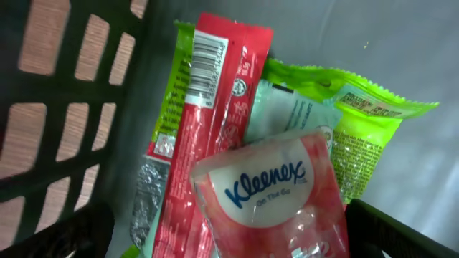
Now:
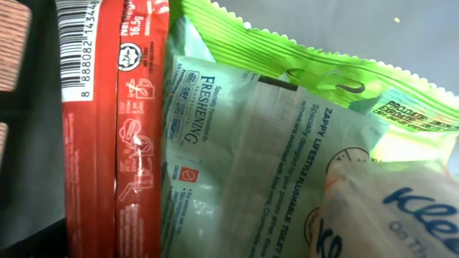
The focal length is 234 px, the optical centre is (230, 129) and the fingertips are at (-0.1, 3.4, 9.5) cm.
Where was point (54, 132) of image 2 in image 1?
[140, 101]
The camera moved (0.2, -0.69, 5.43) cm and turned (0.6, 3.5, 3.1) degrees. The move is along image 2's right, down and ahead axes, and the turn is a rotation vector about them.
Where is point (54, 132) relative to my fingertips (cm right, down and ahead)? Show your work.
Match in image 1: (140, 101)
Lens distortion: small
Without the rotation = (140, 101) rotated by (-0.6, -3.5, -3.1) degrees = (122, 108)
Shift in x = 122 - 54 = 68 px
Pixels from centre = 122 - 230 = -108 px
Depth = (focal length × move right - pixels from centre × move ahead) / shift = (234 × 0.2 - (-108) × 5.43) / 68 = (46.8 - (-586.44)) / 68 = 633.24 / 68 = 9.3 cm
Right of the camera = (x - centre x) × depth / focal length = (54 - 230) × 9.3 / 234 = -7.0 cm
Down from the camera = (y - centre y) × depth / focal length = (132 - 129) × 9.3 / 234 = 0.1 cm
From the fingertips = (right, down, depth) - fingertips = (-7.0, 0.1, 9.3) - (-0.1, 3.4, 9.5) = (-6.9, -3.3, -0.2) cm
Would the fingertips close on that exact spot? no
